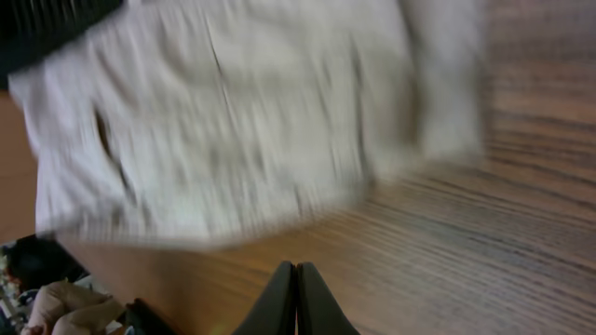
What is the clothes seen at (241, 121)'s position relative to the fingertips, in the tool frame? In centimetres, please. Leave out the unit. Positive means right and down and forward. [-4.4, -0.4, 16.1]
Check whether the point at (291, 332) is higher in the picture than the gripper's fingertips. no
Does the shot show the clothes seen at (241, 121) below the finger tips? no
